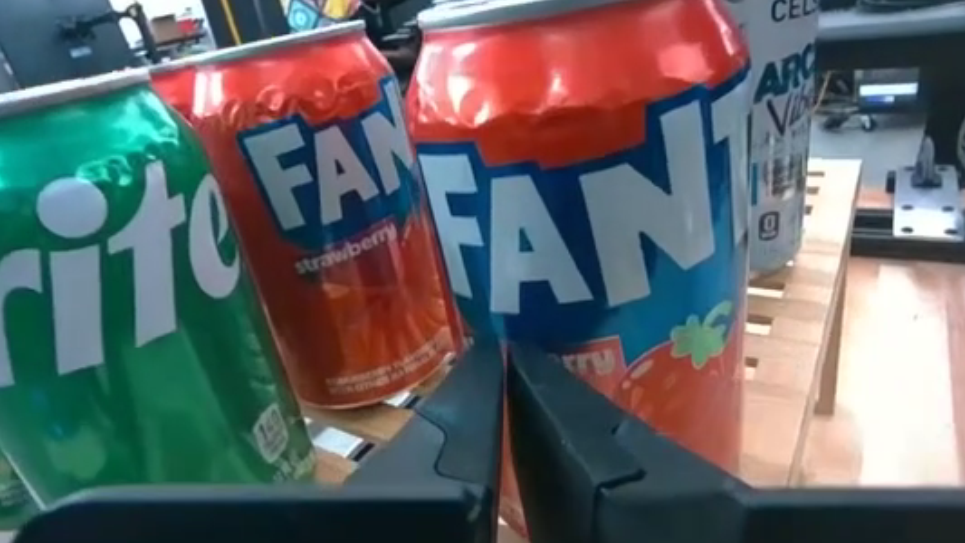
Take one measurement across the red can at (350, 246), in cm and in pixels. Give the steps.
Physical size ≈ 11.6 cm
Edges: (257, 44), (414, 384)
Size in the image = sqrt((414 - 257)^2 + (384 - 44)^2) = 374 px
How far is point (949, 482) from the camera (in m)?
0.322
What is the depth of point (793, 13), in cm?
19.2
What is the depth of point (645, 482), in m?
0.058
